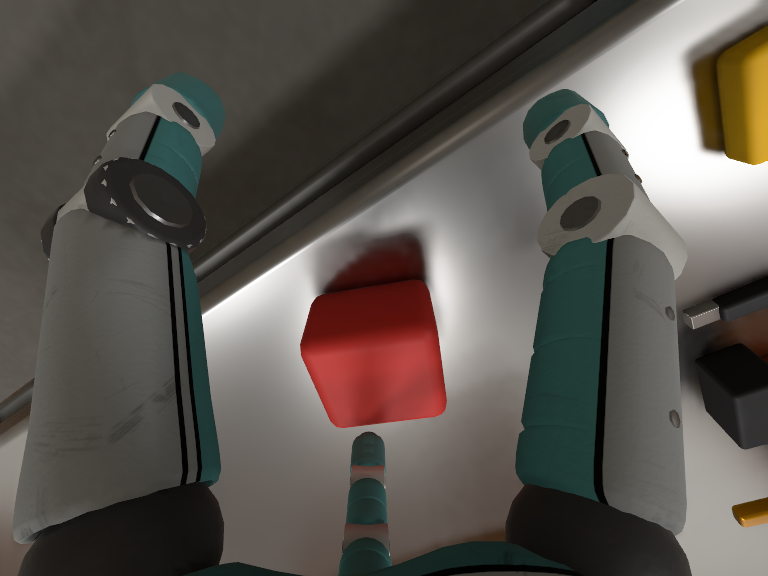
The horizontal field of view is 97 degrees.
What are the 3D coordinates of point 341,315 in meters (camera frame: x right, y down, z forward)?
(-0.022, 0.014, 0.178)

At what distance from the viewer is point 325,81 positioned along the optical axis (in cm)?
87.2

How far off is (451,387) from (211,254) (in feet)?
0.675

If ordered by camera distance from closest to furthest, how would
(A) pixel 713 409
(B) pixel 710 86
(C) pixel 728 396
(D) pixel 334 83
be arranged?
(B) pixel 710 86
(C) pixel 728 396
(A) pixel 713 409
(D) pixel 334 83

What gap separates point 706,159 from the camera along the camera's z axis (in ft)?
0.539

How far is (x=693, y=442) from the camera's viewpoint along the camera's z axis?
0.973 feet

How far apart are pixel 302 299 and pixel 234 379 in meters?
0.092

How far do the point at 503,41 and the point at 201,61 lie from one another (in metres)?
0.940

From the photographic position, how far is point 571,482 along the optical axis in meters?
0.039

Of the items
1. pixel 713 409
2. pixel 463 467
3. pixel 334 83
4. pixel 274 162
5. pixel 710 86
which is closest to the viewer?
pixel 710 86

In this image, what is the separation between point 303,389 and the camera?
0.831 feet

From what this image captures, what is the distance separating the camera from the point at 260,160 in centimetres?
97.8

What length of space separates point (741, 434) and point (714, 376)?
0.160 ft

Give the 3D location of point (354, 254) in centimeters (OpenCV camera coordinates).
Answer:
(-1.6, -1.9, 19.1)

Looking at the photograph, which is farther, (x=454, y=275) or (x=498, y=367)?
(x=498, y=367)

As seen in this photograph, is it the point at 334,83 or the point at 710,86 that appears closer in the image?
the point at 710,86

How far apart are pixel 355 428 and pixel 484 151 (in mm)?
227

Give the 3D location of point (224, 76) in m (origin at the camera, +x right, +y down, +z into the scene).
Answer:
(-0.403, -0.535, 0.864)

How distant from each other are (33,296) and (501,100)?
1.705 meters

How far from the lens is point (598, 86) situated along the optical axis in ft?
0.482

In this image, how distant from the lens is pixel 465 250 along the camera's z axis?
0.625 ft

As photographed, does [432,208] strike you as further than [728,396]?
No

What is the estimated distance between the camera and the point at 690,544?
16.44 inches
